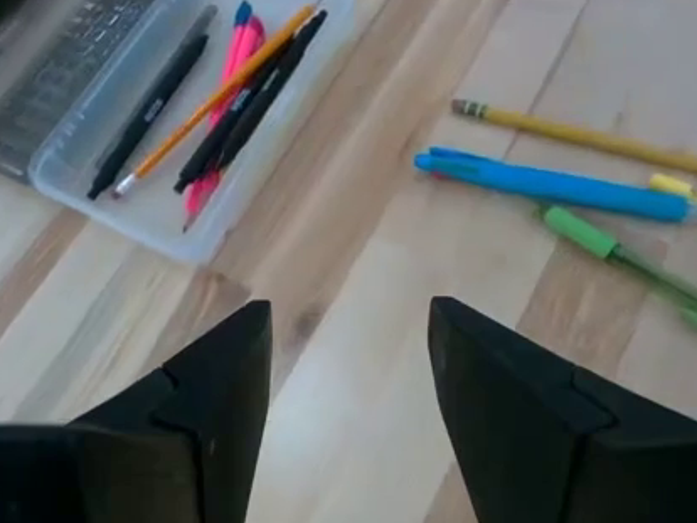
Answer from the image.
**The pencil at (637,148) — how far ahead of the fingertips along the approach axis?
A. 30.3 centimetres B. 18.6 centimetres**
B

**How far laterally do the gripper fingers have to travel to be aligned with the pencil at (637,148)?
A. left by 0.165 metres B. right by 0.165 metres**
B

